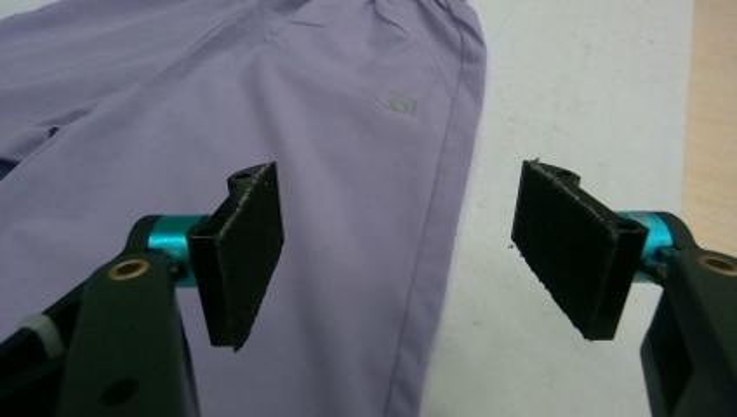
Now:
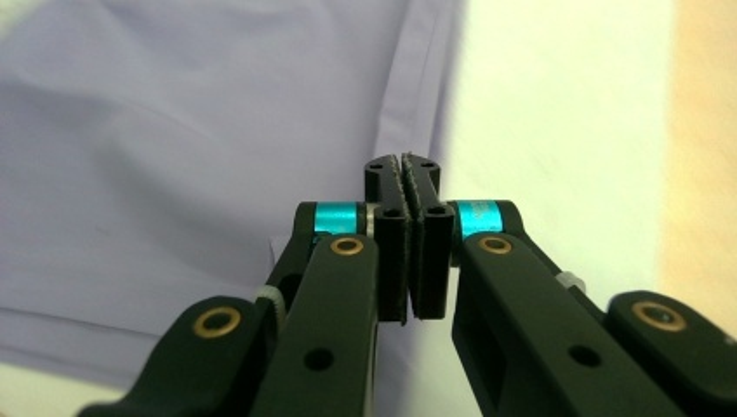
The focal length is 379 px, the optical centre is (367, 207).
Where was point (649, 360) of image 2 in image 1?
on the gripper
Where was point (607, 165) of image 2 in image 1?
hidden
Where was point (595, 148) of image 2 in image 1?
hidden
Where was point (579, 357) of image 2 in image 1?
on the gripper
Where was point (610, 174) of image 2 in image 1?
hidden
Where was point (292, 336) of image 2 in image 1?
on the gripper
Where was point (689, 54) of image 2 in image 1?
[680, 179]
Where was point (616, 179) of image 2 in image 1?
hidden
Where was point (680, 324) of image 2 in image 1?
on the gripper
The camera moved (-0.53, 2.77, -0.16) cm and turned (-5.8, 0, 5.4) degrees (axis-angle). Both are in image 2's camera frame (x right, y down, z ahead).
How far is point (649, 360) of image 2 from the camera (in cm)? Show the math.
Match in image 1: it moves with the camera, so can't triangulate
Depth by eye ~ 5.3 cm
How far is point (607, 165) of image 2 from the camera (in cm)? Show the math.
Match in image 1: hidden, so can't triangulate
Depth by eye ~ 15.6 cm
